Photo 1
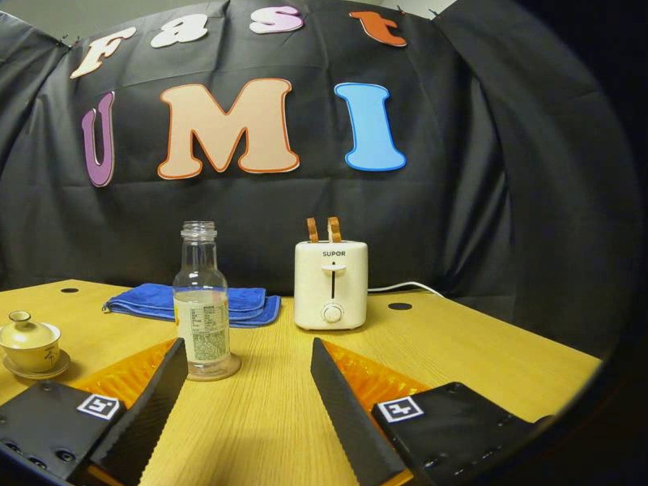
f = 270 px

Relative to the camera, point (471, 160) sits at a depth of 63.4 cm.
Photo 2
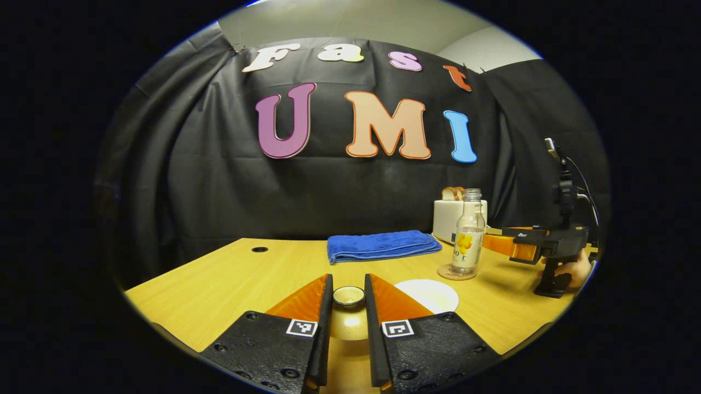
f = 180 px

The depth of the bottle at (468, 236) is 26.9 cm.
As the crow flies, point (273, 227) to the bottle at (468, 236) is 63.7 cm.
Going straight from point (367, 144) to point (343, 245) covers 42.3 cm.
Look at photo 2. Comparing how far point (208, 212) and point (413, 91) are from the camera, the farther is point (413, 91).
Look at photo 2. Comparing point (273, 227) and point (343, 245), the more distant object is point (273, 227).
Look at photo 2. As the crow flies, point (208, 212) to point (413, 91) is 107.5 cm.
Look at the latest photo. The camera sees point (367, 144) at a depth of 63.1 cm.
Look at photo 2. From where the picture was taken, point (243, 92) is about 53.6 cm away.
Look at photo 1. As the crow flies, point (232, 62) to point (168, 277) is 72.7 cm.
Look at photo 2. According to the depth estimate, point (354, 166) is 64.0 cm from the camera.
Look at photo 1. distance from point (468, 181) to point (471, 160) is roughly 7.1 cm
